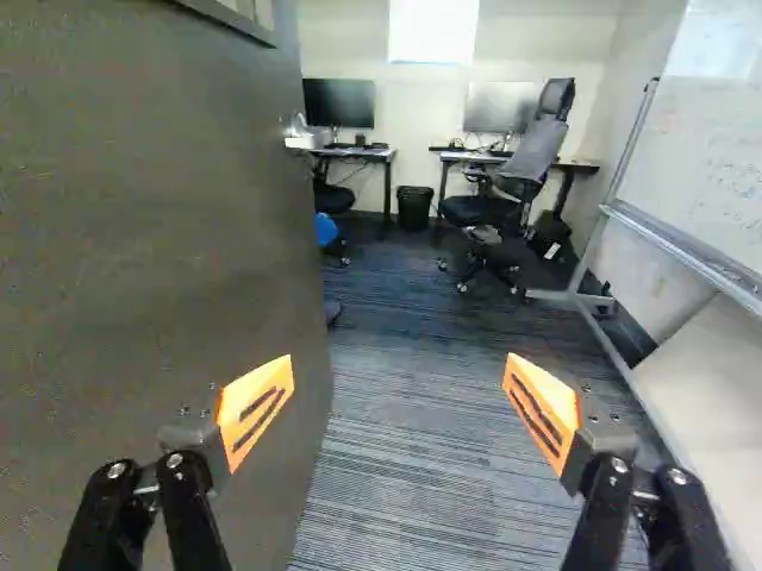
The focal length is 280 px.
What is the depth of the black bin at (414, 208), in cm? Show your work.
Actual size ≈ 31.8 cm
Edges: (398, 208), (429, 208)
Size in the image = 429 − 398 = 31 px
Depth = focal length × actual size ÷ size in the image = 280 × 31.8 ÷ 31 = 287.2 cm
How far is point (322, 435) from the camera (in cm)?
106.1
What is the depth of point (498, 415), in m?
1.19
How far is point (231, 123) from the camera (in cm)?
41.9
